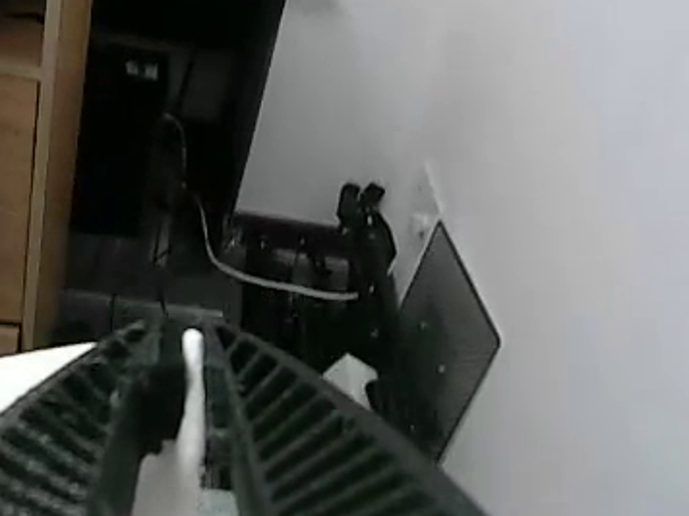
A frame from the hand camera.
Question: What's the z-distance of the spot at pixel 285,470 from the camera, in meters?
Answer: I'd estimate 0.096 m.

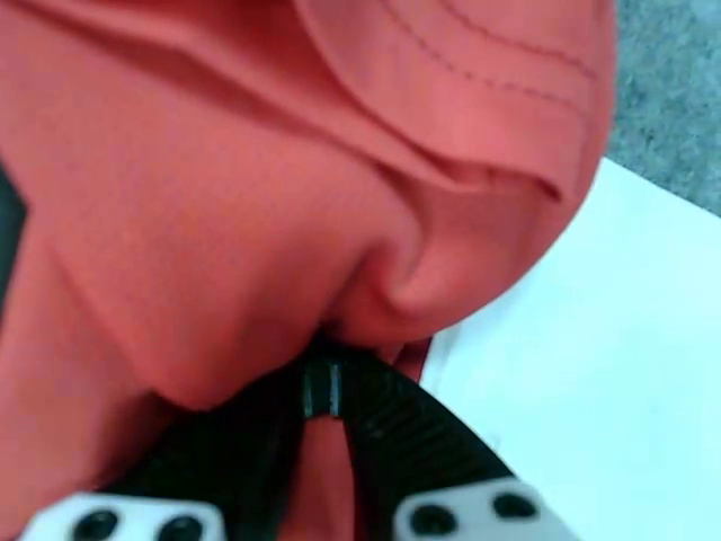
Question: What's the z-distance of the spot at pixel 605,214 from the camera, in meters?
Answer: I'd estimate 0.134 m.

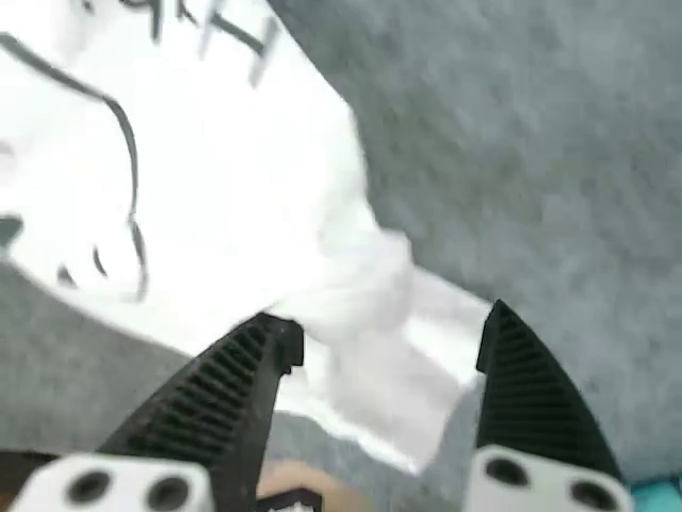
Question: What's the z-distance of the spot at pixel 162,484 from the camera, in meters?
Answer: I'd estimate 0.073 m.

